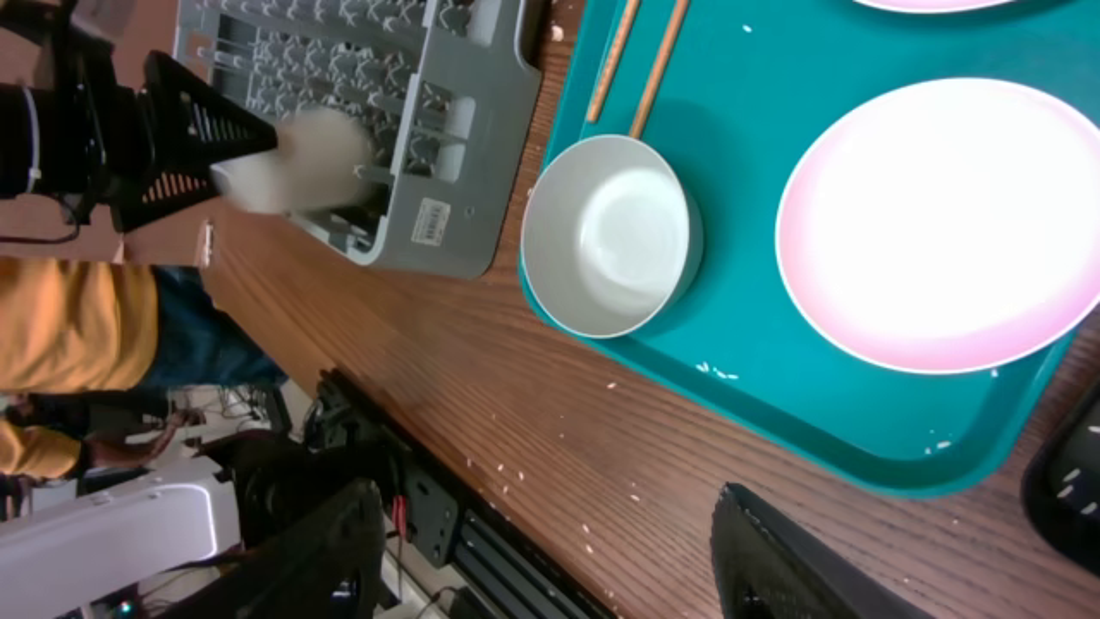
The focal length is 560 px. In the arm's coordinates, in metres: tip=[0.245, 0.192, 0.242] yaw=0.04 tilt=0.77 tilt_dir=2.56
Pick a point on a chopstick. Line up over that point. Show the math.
Chopstick: at (647, 105)
Going straight down, the gripper lands at: (841, 372)
Gap right in the image ~ -0.114 m
Gap up in the image ~ 0.163 m
Image right, in the arm's axes = (cos(yaw), sin(yaw)) = (cos(0.04), sin(0.04)) = (0.999, 0.040)
Image up, in the arm's axes = (-sin(yaw), cos(yaw)) = (-0.040, 0.999)
Move = gap right * image right + gap up * image up = -0.114 * (0.999, 0.040) + 0.163 * (-0.040, 0.999) = (-0.120, 0.158) m
Target = tip + move = (0.245, 0.192) + (-0.120, 0.158) = (0.125, 0.350) m
Distance to move = sqrt((-0.120)**2 + 0.158**2) = 0.198 m
Already lined up (within 0.02 m)? 0.198 >= 0.02, so no
